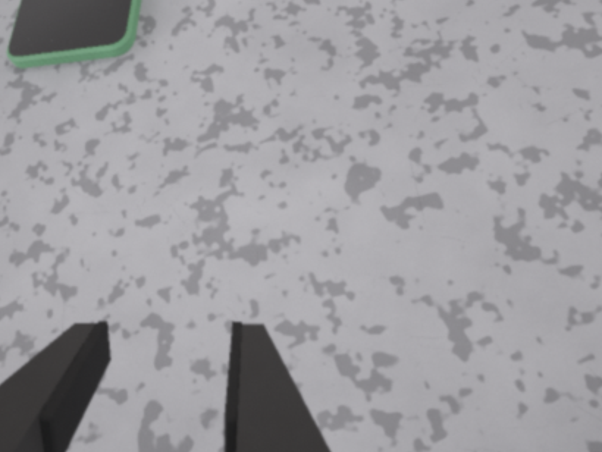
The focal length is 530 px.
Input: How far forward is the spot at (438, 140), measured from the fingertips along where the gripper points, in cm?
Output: About 10.8 centimetres
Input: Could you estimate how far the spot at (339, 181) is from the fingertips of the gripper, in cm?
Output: About 12.0 centimetres
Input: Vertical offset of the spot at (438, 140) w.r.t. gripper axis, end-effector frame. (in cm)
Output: 3.4 centimetres up
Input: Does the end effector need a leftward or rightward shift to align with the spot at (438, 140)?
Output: Right
